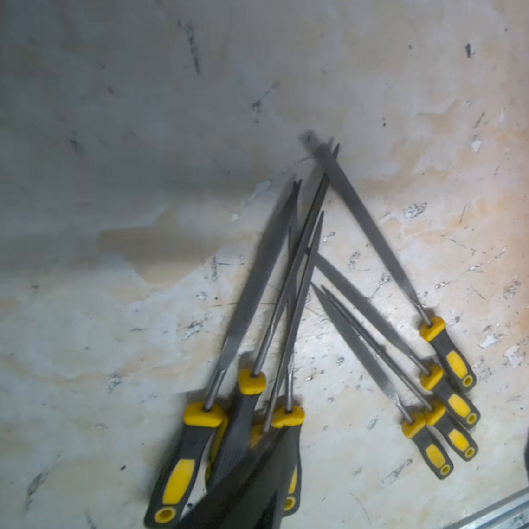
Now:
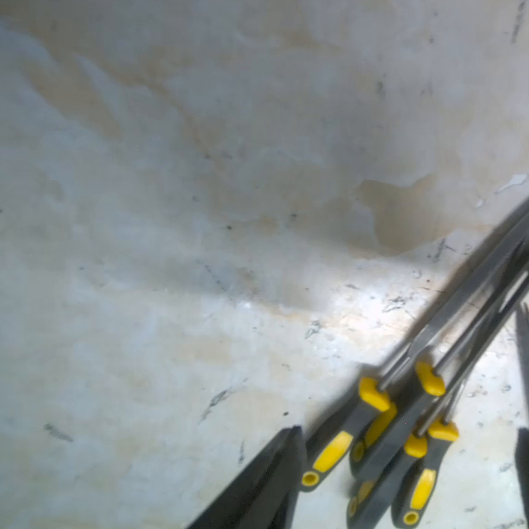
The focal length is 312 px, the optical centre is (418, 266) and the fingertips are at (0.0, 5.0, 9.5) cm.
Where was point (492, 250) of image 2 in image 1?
[266, 253]
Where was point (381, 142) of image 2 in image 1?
[103, 192]
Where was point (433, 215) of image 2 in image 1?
[192, 240]
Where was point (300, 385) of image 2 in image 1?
[125, 437]
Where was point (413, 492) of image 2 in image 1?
[290, 481]
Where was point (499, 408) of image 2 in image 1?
[342, 379]
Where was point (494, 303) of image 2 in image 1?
[288, 295]
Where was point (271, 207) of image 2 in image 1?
[6, 287]
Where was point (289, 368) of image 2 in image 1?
[105, 426]
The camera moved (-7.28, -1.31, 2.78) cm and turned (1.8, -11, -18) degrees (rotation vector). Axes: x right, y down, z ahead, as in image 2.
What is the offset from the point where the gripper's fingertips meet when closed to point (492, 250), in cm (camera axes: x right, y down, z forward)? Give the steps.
Match in image 1: (266, 253)
Lens distortion: small
With the camera's turn undone = (266, 253) rotated by (-1.8, 11, 18) degrees = (343, 229)
Disparity in x = 343 - 492 = -149 px
Pixels from centre = 343 - 418 = -75 px
Depth = (focal length × move right - pixels from centre × move ahead) / disparity = (312 × (-7.28) - (-75) × 2.78) / (-149) = (-2271.36 - (-208.5)) / (-149) = -2062.86 / (-149) = 13.8 cm
Right of the camera = (x - centre x) × depth / focal length = (492 - 418) × 13.8 / 312 = 3.3 cm
Down from the camera = (y - centre y) × depth / focal length = (250 - 266) × 13.8 / 312 = -0.7 cm
From the fingertips = (right, down, depth) - fingertips = (3.3, -0.7, 13.8) - (0.0, 5.0, 9.5) = (3.3, -5.7, 4.3) cm
Is that point where the fingertips would close? no
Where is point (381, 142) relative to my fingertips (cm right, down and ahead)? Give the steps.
Match in image 1: (103, 192)
Lens distortion: small
With the camera's turn undone = (103, 192) rotated by (-1.8, 11, 18) degrees = (236, 141)
Disparity in x = 236 - 381 = -145 px
Pixels from centre = 236 - 418 = -182 px
Depth = (focal length × move right - pixels from centre × move ahead) / disparity = (312 × (-7.28) - (-182) × 2.78) / (-145) = (-2271.36 - (-505.96)) / (-145) = -1765.4 / (-145) = 12.2 cm
Right of the camera ≈ -1.4 cm
Down from the camera ≈ -4.5 cm
From the fingertips = (right, down, depth) - fingertips = (-1.4, -4.5, 12.2) - (0.0, 5.0, 9.5) = (-1.4, -9.5, 2.7) cm
Is that point where the fingertips would close? no
